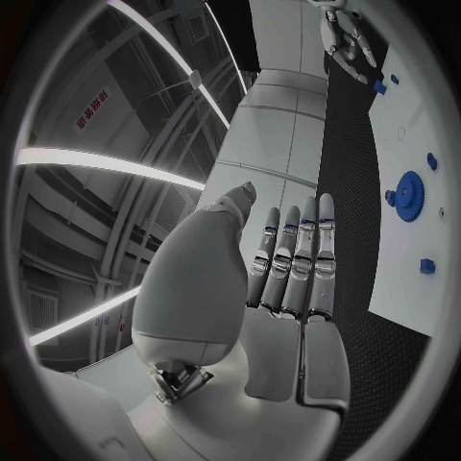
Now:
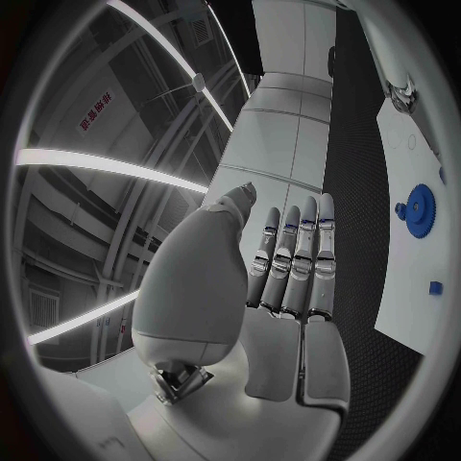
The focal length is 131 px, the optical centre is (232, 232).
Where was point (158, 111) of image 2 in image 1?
[155, 109]
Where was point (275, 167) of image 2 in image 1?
[271, 163]
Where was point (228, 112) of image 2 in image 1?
[224, 109]
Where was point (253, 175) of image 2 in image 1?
[249, 171]
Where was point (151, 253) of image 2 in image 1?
[148, 250]
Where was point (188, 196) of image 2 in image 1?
[185, 193]
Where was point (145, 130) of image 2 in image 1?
[141, 127]
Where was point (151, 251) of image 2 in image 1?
[148, 248]
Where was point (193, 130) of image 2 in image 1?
[189, 127]
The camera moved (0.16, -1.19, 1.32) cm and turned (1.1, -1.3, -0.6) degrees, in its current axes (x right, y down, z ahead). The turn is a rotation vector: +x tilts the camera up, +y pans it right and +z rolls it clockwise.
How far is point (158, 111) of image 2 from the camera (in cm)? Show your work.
In image 1: (155, 109)
Lens distortion: too large to triangulate
Estimated depth ≈ 193.0 cm
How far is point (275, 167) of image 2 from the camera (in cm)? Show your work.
In image 1: (271, 163)
Lens distortion: too large to triangulate
Estimated depth ≈ 123.8 cm
